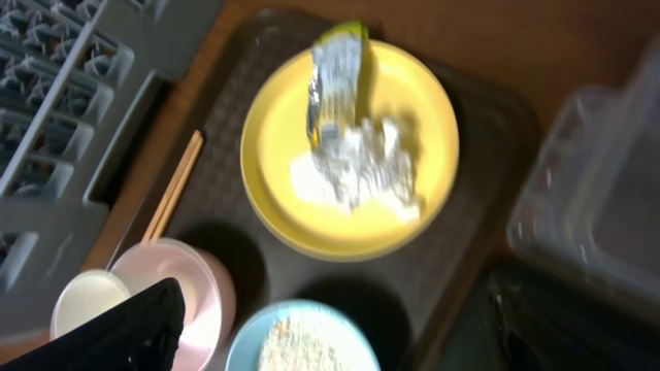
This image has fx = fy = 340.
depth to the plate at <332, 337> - 27.5 centimeters
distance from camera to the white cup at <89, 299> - 25.4 centimeters
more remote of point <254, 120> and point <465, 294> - Point <254, 120>
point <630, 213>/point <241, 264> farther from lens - Point <241, 264>
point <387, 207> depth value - 27.8 centimeters
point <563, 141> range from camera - 25.3 centimeters
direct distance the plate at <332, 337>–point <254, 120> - 20.2 centimeters
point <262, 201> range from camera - 30.1 centimeters
